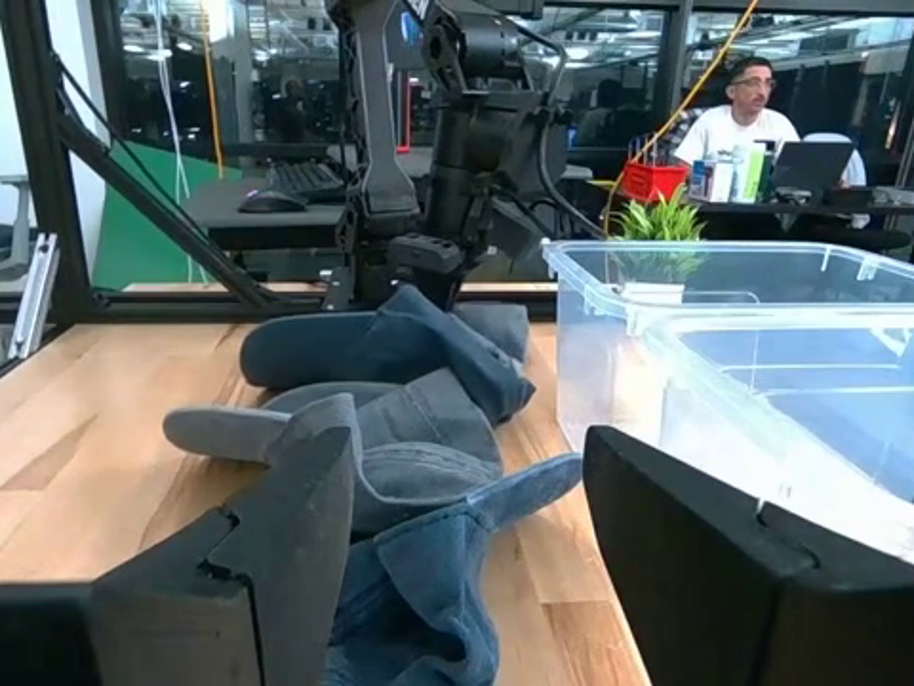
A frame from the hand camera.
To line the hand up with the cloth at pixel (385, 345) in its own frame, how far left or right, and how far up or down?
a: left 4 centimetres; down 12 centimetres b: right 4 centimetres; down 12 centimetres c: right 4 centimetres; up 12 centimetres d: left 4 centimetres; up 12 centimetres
a
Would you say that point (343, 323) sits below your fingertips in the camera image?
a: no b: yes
a
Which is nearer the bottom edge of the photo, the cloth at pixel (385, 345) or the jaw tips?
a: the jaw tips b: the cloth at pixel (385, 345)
a
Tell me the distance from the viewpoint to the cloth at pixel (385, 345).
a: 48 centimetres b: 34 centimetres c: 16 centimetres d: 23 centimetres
a
